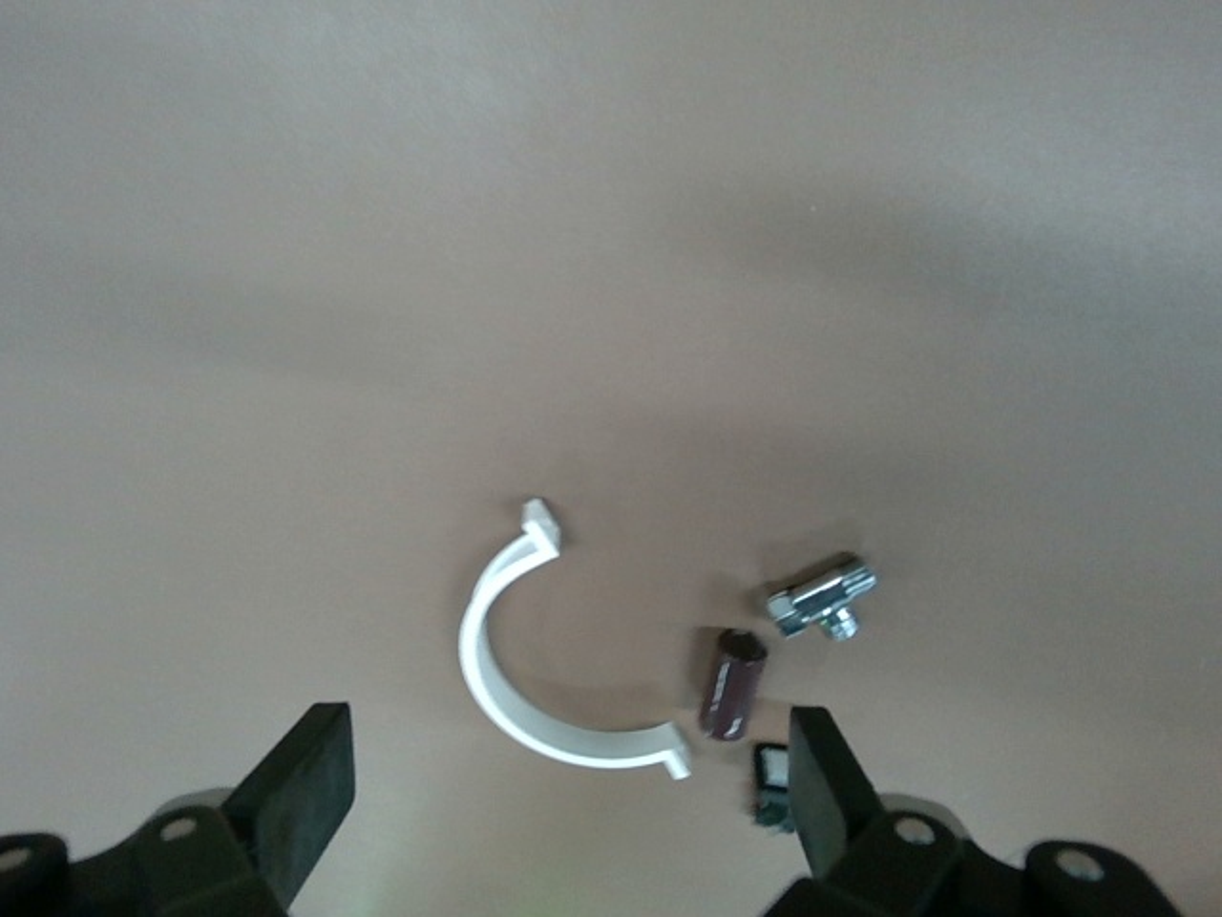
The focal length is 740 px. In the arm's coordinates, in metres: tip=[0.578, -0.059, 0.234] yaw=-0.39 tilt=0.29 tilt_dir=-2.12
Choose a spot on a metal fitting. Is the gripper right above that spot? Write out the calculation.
Metal fitting: at (821, 593)
Going straight down, the gripper lands at: (617, 417)
Gap right in the picture ≈ 0.111 m
Gap up in the picture ≈ -0.097 m
Picture right, in the arm's axes = (cos(yaw), sin(yaw)) = (cos(-0.39), sin(-0.39)) = (0.925, -0.380)
Picture up, in the arm's axes = (-sin(yaw), cos(yaw)) = (0.380, 0.925)
Move = gap right · picture right + gap up · picture up = 0.111 · (0.925, -0.380) + (-0.097) · (0.380, 0.925) = (0.066, -0.132) m
Goal = tip + move = (0.578, -0.059) + (0.066, -0.132) = (0.644, -0.191) m
Length of the move = √(0.066² + (-0.132)²) = 0.148 m
Lined up (within 0.02 m)? 0.148 ≥ 0.02, so no
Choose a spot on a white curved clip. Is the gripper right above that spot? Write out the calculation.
White curved clip: at (548, 736)
Going straight down, the gripper lands at: (617, 417)
Gap right in the picture ≈ -0.045 m
Gap up in the picture ≈ -0.203 m
Picture right, in the arm's axes = (cos(yaw), sin(yaw)) = (cos(-0.39), sin(-0.39)) = (0.925, -0.380)
Picture up, in the arm's axes = (-sin(yaw), cos(yaw)) = (0.380, 0.925)
Move = gap right · picture right + gap up · picture up = -0.045 · (0.925, -0.380) + (-0.203) · (0.380, 0.925) = (-0.119, -0.171) m
Goal = tip + move = (0.578, -0.059) + (-0.119, -0.171) = (0.459, -0.230) m
Length of the move = √((-0.119)² + (-0.171)²) = 0.208 m
Lined up (within 0.02 m)? 0.208 ≥ 0.02, so no
